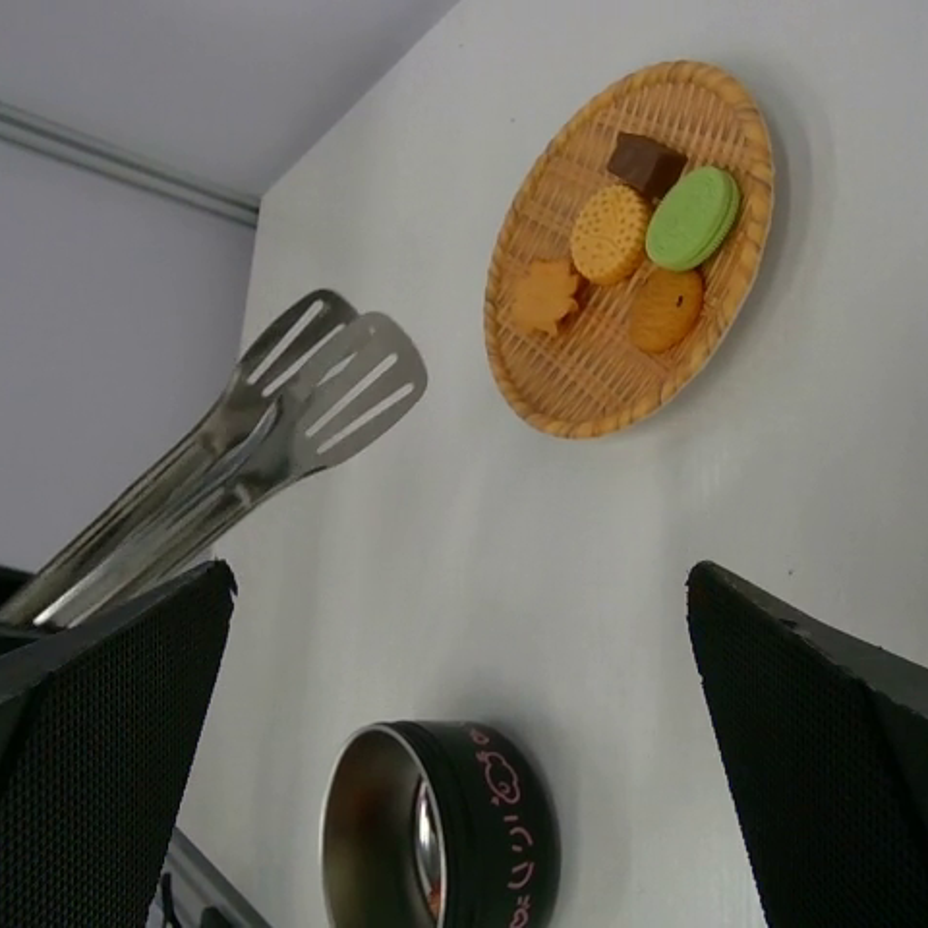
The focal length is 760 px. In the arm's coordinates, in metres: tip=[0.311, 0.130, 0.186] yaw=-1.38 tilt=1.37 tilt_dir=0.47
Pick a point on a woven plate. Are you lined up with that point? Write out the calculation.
Woven plate: pixel (579, 385)
Going straight down, the gripper lands at: (886, 643)
Offset right in the picture ≈ -0.115 m
Offset up in the picture ≈ 0.135 m
Picture right, in the arm's axes = (cos(yaw), sin(yaw)) = (cos(-1.38), sin(-1.38)) = (0.190, -0.982)
Picture up, in the arm's axes = (-sin(yaw), cos(yaw)) = (0.982, 0.190)
Move = offset right × picture right + offset up × picture up = -0.115 × (0.190, -0.982) + 0.135 × (0.982, 0.190) = (0.111, 0.139) m
New position = tip + move = (0.311, 0.130) + (0.111, 0.139) = (0.422, 0.269) m
Length of the move = √(0.111² + 0.139²) = 0.178 m
Lined up (within 0.02 m)? 0.178 ≥ 0.02, so no
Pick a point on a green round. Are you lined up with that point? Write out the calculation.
Green round: pixel (695, 217)
Going straight down, the gripper lands at: (886, 643)
Offset right in the picture ≈ -0.030 m
Offset up in the picture ≈ 0.174 m
Picture right, in the arm's axes = (cos(yaw), sin(yaw)) = (cos(-1.38), sin(-1.38)) = (0.190, -0.982)
Picture up, in the arm's axes = (-sin(yaw), cos(yaw)) = (0.982, 0.190)
Move = offset right × picture right + offset up × picture up = -0.030 × (0.190, -0.982) + 0.174 × (0.982, 0.190) = (0.165, 0.063) m
New position = tip + move = (0.311, 0.130) + (0.165, 0.063) = (0.476, 0.193) m
Length of the move = √(0.165² + 0.063²) = 0.177 m
Lined up (within 0.02 m)? 0.177 ≥ 0.02, so no
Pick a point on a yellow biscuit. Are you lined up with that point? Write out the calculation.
Yellow biscuit: pixel (609, 231)
Going straight down, the gripper lands at: (886, 643)
Offset right in the picture ≈ -0.079 m
Offset up in the picture ≈ 0.201 m
Picture right, in the arm's axes = (cos(yaw), sin(yaw)) = (cos(-1.38), sin(-1.38)) = (0.190, -0.982)
Picture up, in the arm's axes = (-sin(yaw), cos(yaw)) = (0.982, 0.190)
Move = offset right × picture right + offset up × picture up = -0.079 × (0.190, -0.982) + 0.201 × (0.982, 0.190) = (0.182, 0.116) m
New position = tip + move = (0.311, 0.130) + (0.182, 0.116) = (0.493, 0.246) m
Length of the move = √(0.182² + 0.116²) = 0.216 m
Lined up (within 0.02 m)? 0.216 ≥ 0.02, so no
